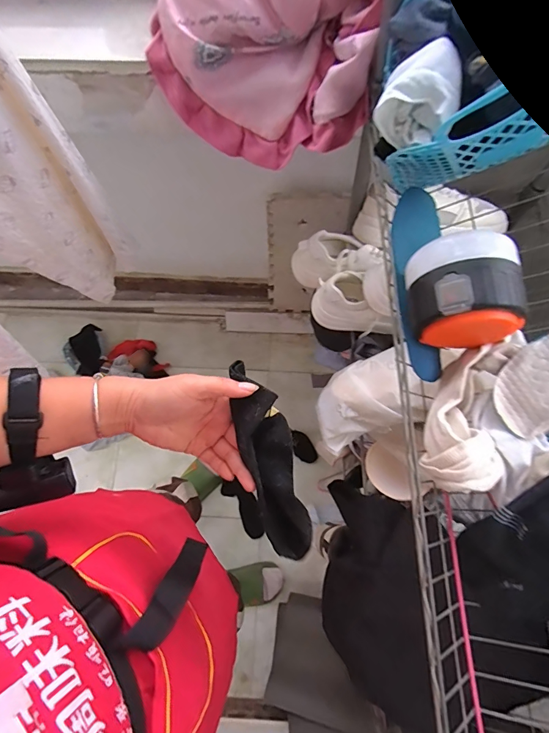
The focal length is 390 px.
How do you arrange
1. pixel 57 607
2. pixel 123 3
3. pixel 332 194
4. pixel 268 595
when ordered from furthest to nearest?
1. pixel 268 595
2. pixel 332 194
3. pixel 123 3
4. pixel 57 607

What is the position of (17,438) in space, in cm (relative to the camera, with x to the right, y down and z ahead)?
(-21.3, 6.0, 32.0)

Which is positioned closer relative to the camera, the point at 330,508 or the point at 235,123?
the point at 235,123

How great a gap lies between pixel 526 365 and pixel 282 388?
1.02 m

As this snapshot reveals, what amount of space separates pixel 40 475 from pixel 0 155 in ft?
1.22

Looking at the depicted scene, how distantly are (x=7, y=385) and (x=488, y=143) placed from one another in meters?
0.49

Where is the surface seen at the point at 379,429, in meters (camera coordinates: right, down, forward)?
(0.184, 0.110, 0.677)

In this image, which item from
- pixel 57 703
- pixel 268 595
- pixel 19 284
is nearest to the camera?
pixel 57 703

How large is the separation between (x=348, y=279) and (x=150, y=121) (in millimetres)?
412

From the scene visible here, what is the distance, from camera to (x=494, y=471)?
36.6 centimetres

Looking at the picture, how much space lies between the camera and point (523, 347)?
1.327ft

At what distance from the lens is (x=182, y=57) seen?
49.5 cm

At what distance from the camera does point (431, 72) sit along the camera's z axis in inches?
13.58

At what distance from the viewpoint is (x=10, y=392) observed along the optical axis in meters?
0.32

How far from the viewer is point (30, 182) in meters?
0.50

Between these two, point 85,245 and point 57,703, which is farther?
point 85,245

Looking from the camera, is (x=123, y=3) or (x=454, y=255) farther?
(x=123, y=3)

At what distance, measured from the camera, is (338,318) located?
71.0 centimetres

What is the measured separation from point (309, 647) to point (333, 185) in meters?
1.16

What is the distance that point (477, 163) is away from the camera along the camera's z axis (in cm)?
41.6

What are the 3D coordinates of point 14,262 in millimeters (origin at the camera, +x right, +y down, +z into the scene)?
(-365, -147, 543)

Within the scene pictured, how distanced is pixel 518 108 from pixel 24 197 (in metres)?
0.56

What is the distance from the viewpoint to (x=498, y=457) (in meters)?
0.38
